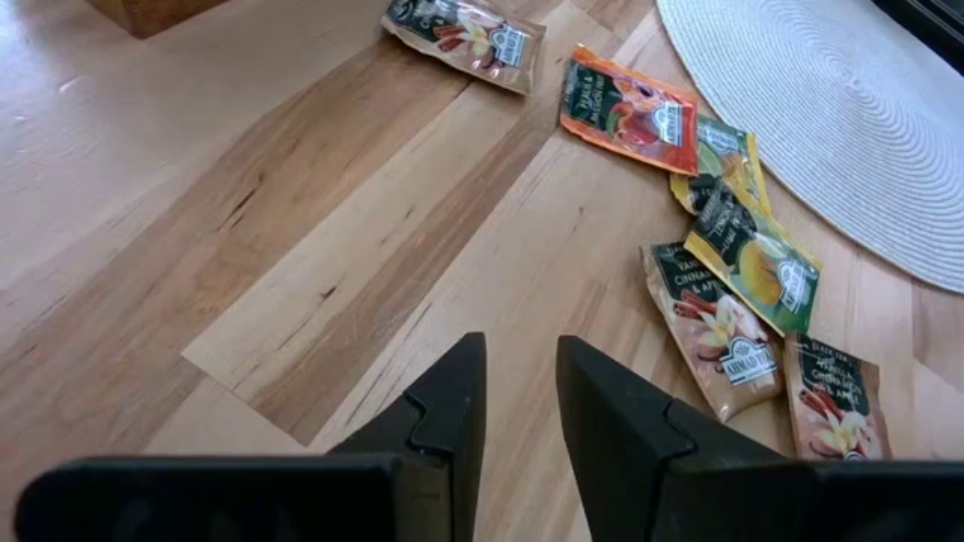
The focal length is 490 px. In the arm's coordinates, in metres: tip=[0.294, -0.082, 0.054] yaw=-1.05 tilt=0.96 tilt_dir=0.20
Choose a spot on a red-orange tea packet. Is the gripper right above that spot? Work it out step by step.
Red-orange tea packet: pixel (630, 113)
Where the gripper would land: (448, 419)
Gap right in the image ≈ 0.085 m
Gap up in the image ≈ 0.158 m
Image right, in the arm's axes = (cos(yaw), sin(yaw)) = (cos(-1.05), sin(-1.05)) = (0.498, -0.867)
Image up, in the arm's axes = (-sin(yaw), cos(yaw)) = (0.867, 0.498)
Move = gap right × image right + gap up × image up = 0.085 × (0.498, -0.867) + 0.158 × (0.867, 0.498) = (0.179, 0.005) m
Goal = tip + move = (0.294, -0.082) + (0.179, 0.005) = (0.473, -0.077) m
Distance to move = √(0.179² + 0.005²) = 0.179 m
Lined up (within 0.02 m)? 0.179 ≥ 0.02, so no
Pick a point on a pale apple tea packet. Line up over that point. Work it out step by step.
Pale apple tea packet: pixel (725, 341)
Where the gripper would land: (448, 419)
Gap right in the image ≈ 0.114 m
Gap up in the image ≈ 0.040 m
Image right, in the arm's axes = (cos(yaw), sin(yaw)) = (cos(-1.05), sin(-1.05)) = (0.498, -0.867)
Image up, in the arm's axes = (-sin(yaw), cos(yaw)) = (0.867, 0.498)
Move = gap right × image right + gap up × image up = 0.114 × (0.498, -0.867) + 0.040 × (0.867, 0.498) = (0.091, -0.079) m
Goal = tip + move = (0.294, -0.082) + (0.091, -0.079) = (0.385, -0.161) m
Distance to move = √(0.091² + (-0.079)²) = 0.121 m
Lined up before moving (within 0.02 m)? 0.121 ≥ 0.02, so no
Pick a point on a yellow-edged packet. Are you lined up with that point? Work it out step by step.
Yellow-edged packet: pixel (738, 240)
Where the gripper would land: (448, 419)
Gap right in the image ≈ 0.133 m
Gap up in the image ≈ 0.092 m
Image right, in the arm's axes = (cos(yaw), sin(yaw)) = (cos(-1.05), sin(-1.05)) = (0.498, -0.867)
Image up, in the arm's axes = (-sin(yaw), cos(yaw)) = (0.867, 0.498)
Move = gap right × image right + gap up × image up = 0.133 × (0.498, -0.867) + 0.092 × (0.867, 0.498) = (0.146, -0.069) m
Goal = tip + move = (0.294, -0.082) + (0.146, -0.069) = (0.440, -0.151) m
Distance to move = √(0.146² + (-0.069)²) = 0.161 m
Lined up (within 0.02 m)? 0.161 ≥ 0.02, so no
